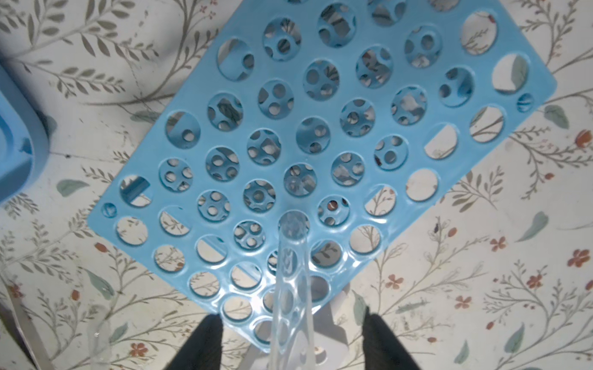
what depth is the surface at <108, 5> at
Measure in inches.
6.4
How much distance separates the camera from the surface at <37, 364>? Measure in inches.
10.1
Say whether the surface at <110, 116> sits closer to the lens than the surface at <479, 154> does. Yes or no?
No
